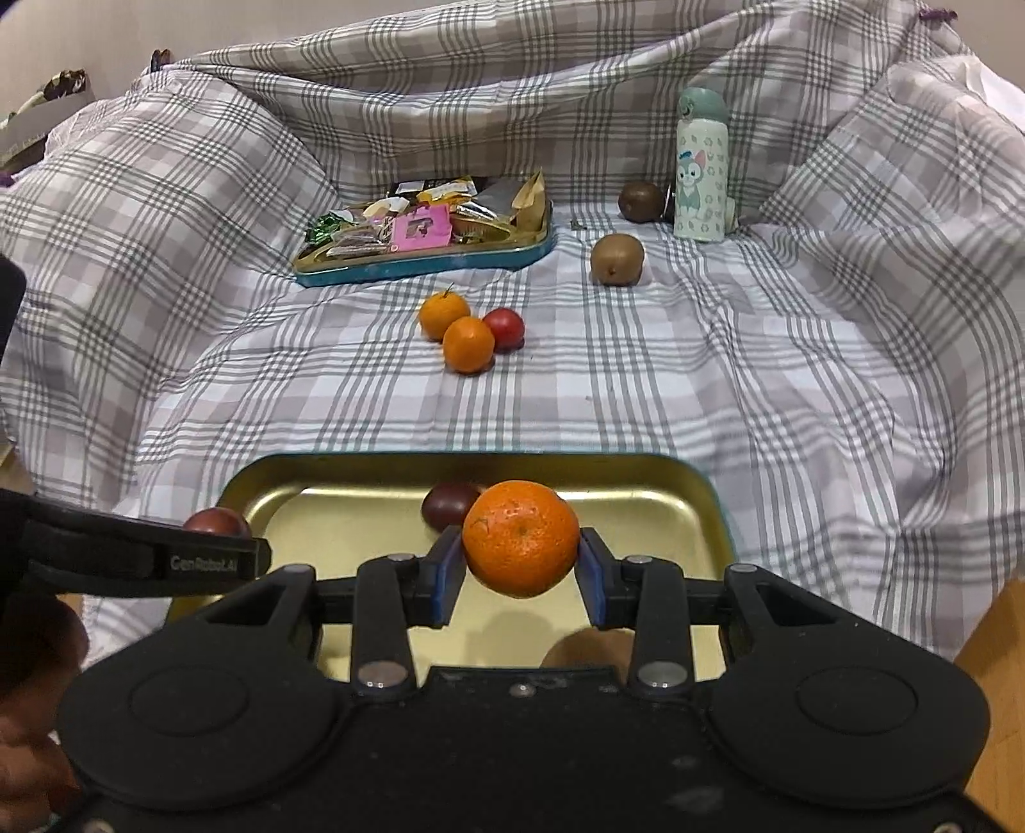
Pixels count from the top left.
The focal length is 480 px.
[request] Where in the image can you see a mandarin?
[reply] (521,546)
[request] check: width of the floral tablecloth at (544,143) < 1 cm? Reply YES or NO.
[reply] No floral tablecloth in view, so I can't say.
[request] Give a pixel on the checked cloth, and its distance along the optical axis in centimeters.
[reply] (705,398), 31.2 cm
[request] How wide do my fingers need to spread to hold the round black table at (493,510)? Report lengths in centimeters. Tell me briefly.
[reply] This image doesn't seem to have a round black table in it.
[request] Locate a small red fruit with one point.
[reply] (505,329)
